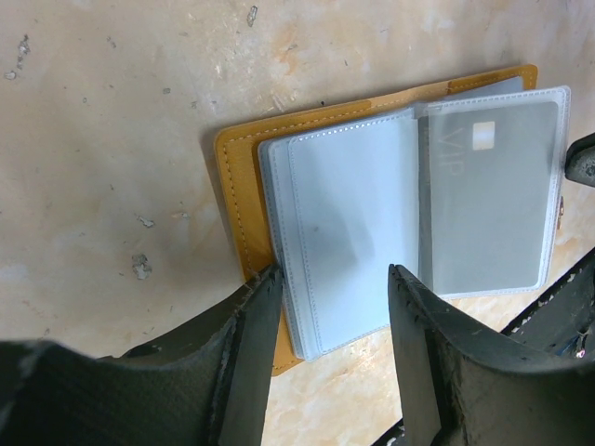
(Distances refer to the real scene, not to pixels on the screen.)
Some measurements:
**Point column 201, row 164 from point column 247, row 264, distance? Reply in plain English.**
The 3D distance between point column 201, row 164 and point column 247, row 264 comes to 4.0 cm.

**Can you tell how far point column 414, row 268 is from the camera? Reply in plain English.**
The depth of point column 414, row 268 is 17.9 cm.

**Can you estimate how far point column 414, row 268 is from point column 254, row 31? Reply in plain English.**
The estimated distance from point column 414, row 268 to point column 254, row 31 is 11.7 cm.

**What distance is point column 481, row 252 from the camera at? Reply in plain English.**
In camera coordinates, point column 481, row 252 has a depth of 17.2 cm.

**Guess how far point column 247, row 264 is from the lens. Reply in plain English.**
The range from the camera to point column 247, row 264 is 14.8 cm.

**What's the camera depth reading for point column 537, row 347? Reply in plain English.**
The distance between the lens and point column 537, row 347 is 28.1 cm.

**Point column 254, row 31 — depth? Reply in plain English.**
Point column 254, row 31 appears at a camera distance of 12.6 cm.

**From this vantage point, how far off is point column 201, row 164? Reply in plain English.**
Relative to the camera, point column 201, row 164 sits at a depth of 13.2 cm.

